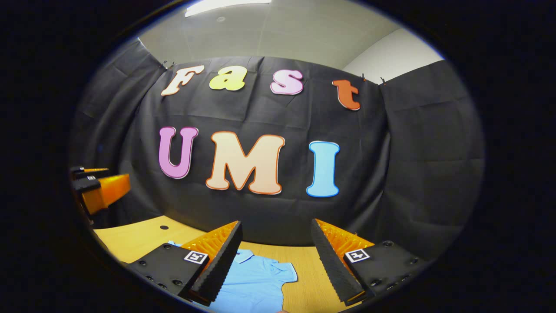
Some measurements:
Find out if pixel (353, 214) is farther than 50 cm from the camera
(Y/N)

Y

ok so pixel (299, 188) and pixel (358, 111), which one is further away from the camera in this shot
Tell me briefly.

Pixel (358, 111).

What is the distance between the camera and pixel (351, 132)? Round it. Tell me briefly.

71 cm.

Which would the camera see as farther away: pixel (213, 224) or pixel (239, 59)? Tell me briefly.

The farther one is pixel (239, 59).

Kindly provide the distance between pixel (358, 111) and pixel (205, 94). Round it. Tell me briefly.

Roughly 96 cm in a straight line.

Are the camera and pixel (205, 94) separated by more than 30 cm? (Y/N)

Y

